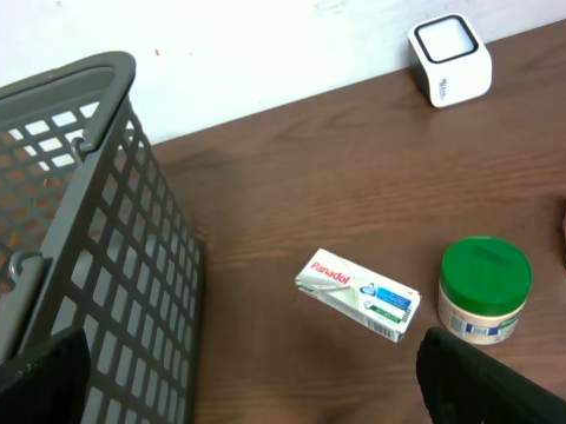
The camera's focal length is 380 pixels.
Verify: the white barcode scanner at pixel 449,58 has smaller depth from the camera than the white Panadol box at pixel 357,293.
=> No.
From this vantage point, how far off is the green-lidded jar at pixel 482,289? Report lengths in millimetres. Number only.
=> 315
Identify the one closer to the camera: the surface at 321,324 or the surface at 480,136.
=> surface at 321,324
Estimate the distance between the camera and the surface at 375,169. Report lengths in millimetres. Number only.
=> 549
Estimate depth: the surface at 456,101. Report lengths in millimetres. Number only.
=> 591
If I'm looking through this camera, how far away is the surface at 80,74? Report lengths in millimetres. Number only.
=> 340
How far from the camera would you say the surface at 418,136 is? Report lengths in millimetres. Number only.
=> 570
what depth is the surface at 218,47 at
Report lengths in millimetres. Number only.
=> 632
